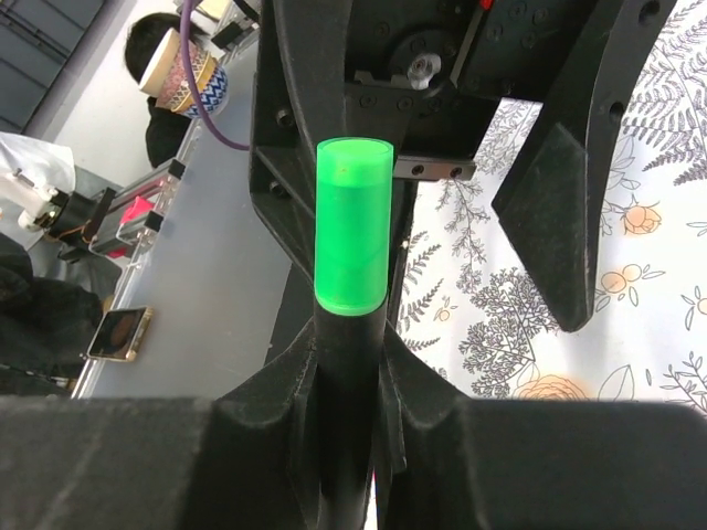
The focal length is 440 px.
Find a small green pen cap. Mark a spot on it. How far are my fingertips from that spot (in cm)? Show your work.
Where the fingertips would meet: at (349, 325), depth ≈ 14.9 cm
Small green pen cap: at (355, 166), depth ≈ 7.7 cm
Forward = object depth − fingertip depth = 7.7 − 14.9 = -7.2 cm
Right of the fingertips ≈ 0.2 cm
Down from the fingertips ≈ -3.8 cm
Straight-line distance = √(forward² + right² + down²) = √((-7.2)² + 0.2² + (-3.8)²) = 8.1 cm
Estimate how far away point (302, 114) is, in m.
0.122
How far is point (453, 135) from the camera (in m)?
0.192
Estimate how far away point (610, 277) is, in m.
0.233
